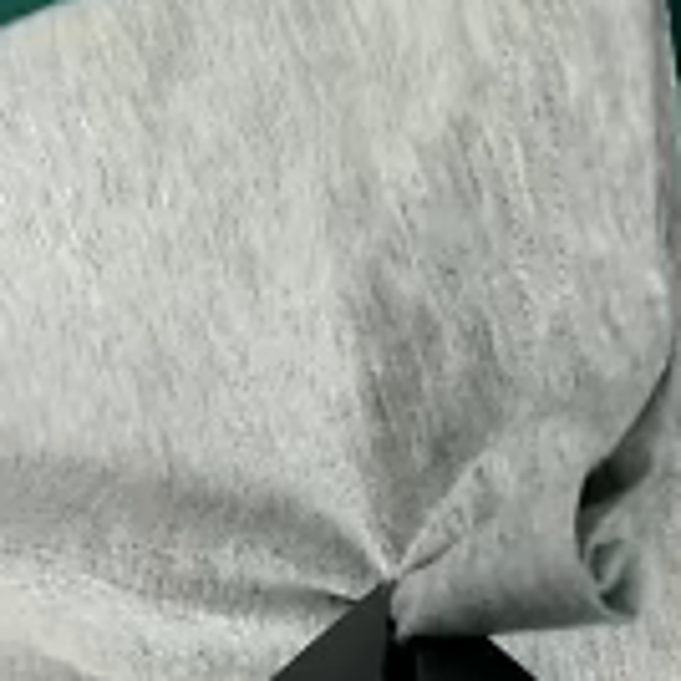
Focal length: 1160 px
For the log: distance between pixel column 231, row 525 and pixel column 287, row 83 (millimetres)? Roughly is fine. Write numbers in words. Seventy-eight millimetres
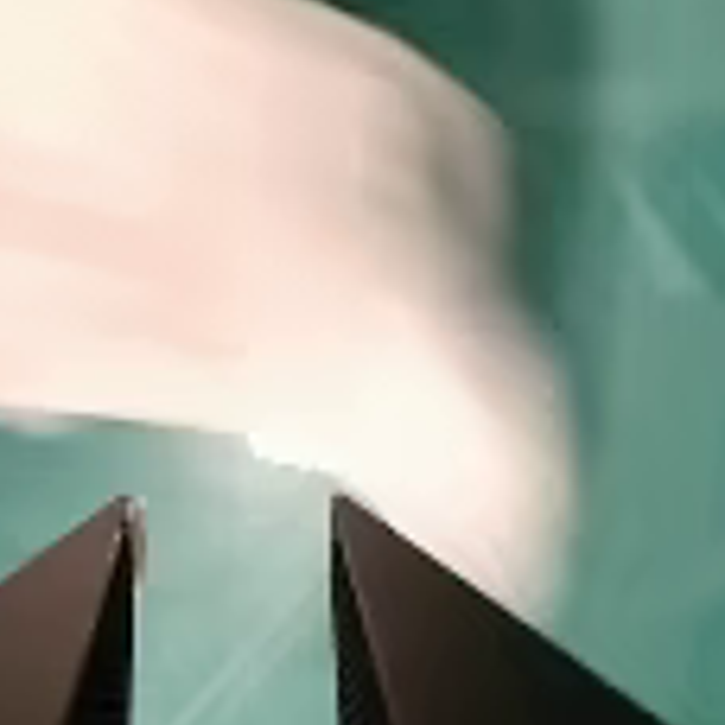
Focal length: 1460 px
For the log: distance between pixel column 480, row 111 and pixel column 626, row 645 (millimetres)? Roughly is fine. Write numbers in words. One hundred fourteen millimetres
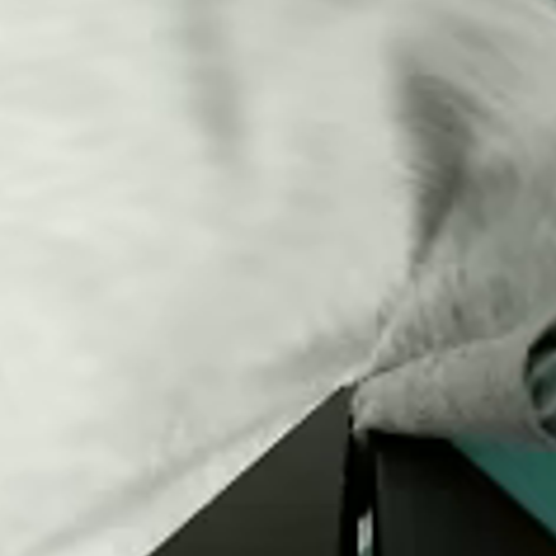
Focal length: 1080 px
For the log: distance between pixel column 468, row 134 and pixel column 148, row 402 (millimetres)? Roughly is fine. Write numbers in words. Ninety-seven millimetres
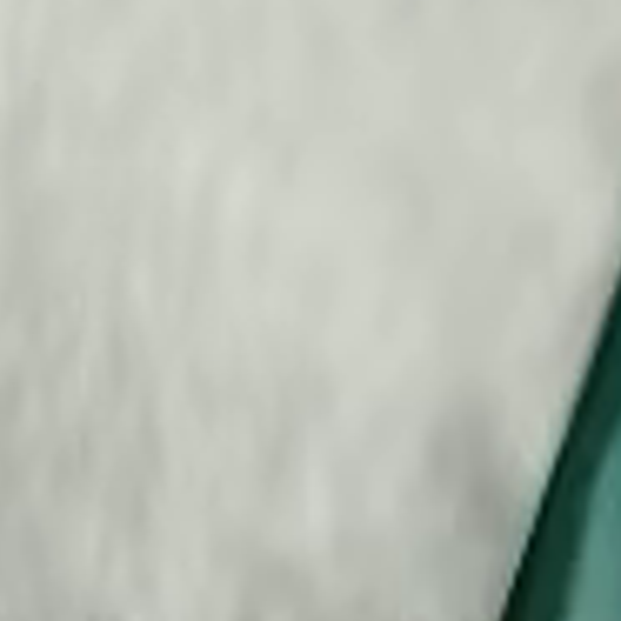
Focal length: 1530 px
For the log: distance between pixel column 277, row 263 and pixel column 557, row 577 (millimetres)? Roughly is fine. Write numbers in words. Sixty-five millimetres
